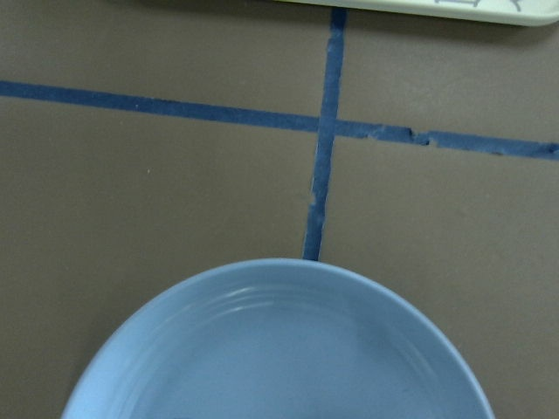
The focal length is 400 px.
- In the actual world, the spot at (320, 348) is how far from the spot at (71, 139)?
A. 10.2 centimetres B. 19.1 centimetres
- B
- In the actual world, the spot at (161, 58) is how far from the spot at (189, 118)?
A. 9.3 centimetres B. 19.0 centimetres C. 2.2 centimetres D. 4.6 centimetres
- D
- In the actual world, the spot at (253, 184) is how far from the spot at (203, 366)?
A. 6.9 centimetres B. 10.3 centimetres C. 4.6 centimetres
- B
